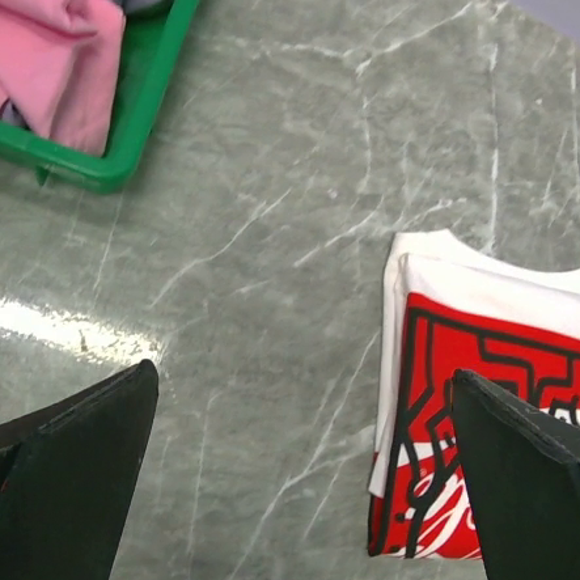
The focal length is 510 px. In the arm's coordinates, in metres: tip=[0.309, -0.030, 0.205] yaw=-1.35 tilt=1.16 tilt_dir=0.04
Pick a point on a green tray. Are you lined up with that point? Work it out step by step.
Green tray: pixel (148, 85)
Where the gripper would land if lowered vertically: (197, 411)
Error right in the image ~ -0.051 m
Error up in the image ~ 0.175 m
Image right, in the arm's axes = (cos(yaw), sin(yaw)) = (cos(-1.35), sin(-1.35)) = (0.219, -0.976)
Image up, in the arm's axes = (-sin(yaw), cos(yaw)) = (0.976, 0.219)
Move = error right * image right + error up * image up = -0.051 * (0.219, -0.976) + 0.175 * (0.976, 0.219) = (0.160, 0.088) m
New position = tip + move = (0.309, -0.030) + (0.160, 0.088) = (0.469, 0.058) m
Distance to move = sqrt(0.160**2 + 0.088**2) = 0.183 m
Lined up (within 0.02 m)? 0.183 >= 0.02, so no
